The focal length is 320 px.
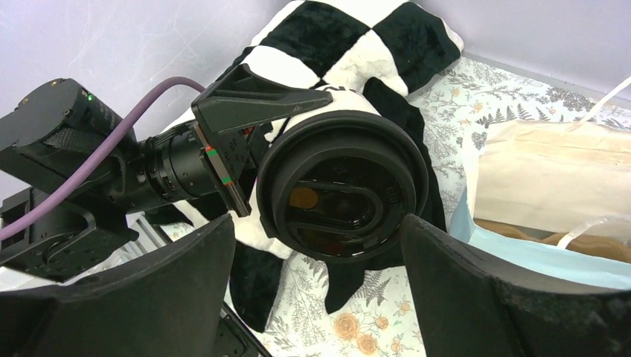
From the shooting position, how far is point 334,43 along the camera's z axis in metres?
0.547

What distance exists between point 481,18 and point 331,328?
0.646 m

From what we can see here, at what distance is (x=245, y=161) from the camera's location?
25.2 centimetres

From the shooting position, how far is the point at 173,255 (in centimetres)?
9.5

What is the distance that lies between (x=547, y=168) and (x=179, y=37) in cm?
63.5

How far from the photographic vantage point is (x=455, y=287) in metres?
0.094

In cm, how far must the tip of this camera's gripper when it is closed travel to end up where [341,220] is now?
2.6

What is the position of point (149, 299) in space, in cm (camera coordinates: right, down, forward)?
(-4.2, 2.9, 7.9)

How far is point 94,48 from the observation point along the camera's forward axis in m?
0.519

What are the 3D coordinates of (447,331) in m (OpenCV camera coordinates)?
(0.040, 0.046, 0.099)

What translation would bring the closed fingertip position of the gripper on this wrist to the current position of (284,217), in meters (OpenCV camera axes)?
(-0.016, 0.000, 0.014)

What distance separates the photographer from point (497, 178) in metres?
0.392

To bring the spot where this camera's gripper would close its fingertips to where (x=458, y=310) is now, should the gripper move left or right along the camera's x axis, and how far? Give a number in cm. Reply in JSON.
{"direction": "right", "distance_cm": 4.1}

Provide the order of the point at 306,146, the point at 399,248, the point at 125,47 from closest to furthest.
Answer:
the point at 306,146 → the point at 399,248 → the point at 125,47

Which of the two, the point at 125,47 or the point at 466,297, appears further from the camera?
the point at 125,47

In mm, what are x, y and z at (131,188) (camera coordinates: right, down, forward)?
(-150, 5, 255)

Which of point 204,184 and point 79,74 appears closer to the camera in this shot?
point 204,184

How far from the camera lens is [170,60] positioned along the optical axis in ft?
2.026

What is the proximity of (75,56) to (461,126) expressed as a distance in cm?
68.2

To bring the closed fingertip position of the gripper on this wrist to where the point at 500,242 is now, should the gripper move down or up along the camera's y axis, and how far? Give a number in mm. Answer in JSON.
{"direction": "down", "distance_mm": 31}

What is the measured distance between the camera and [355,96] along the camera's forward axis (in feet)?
0.671

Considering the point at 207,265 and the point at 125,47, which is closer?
the point at 207,265

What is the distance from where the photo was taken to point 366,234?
173mm

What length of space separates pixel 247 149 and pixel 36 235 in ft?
0.562

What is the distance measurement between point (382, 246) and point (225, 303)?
0.482m

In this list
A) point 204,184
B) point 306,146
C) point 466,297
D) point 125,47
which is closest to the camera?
point 466,297

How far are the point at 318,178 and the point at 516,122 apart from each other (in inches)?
9.74
